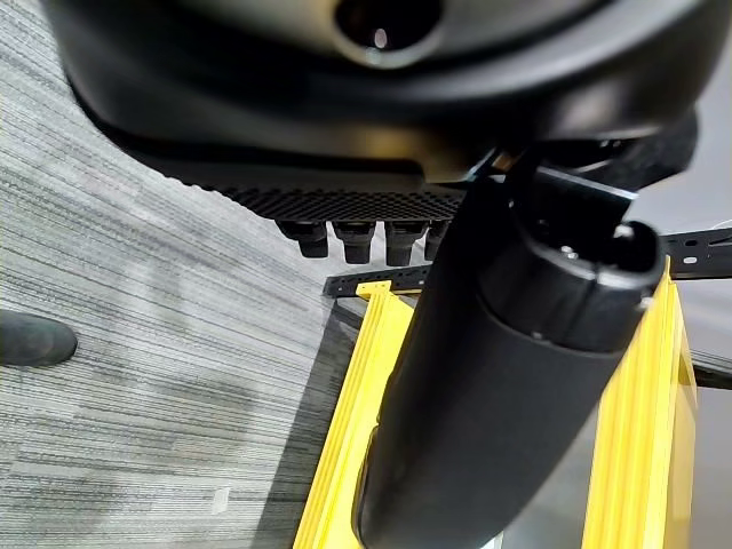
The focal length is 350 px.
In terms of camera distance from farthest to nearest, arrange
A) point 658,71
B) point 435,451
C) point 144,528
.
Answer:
point 144,528, point 435,451, point 658,71

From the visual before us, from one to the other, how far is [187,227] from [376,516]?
0.594m

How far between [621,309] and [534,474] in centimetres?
3.8

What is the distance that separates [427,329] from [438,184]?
2.6 centimetres

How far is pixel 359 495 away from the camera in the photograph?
0.295ft

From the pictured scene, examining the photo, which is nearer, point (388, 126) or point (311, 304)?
point (388, 126)

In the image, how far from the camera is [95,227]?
486 millimetres

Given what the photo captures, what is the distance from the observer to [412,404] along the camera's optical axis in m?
0.066

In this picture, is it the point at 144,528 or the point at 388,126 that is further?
the point at 144,528

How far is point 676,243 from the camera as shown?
359mm

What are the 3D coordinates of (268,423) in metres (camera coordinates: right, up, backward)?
(-0.212, -0.248, -0.662)

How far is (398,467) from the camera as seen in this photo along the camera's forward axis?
7.1 centimetres

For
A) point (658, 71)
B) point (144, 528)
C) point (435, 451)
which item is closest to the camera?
point (658, 71)

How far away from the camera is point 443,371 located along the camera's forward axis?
0.199 ft

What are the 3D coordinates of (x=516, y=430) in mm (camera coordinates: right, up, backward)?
(24, -24, -61)

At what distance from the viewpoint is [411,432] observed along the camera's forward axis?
0.220 feet

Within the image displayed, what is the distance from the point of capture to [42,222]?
0.450m

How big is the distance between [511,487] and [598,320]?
0.040 meters

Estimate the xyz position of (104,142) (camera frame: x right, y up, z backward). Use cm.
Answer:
(-39.2, 21.6, -49.0)

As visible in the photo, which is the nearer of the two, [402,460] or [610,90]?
[610,90]

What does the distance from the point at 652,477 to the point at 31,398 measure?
71.1cm

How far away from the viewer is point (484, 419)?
0.061 m

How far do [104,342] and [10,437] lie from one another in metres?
0.150
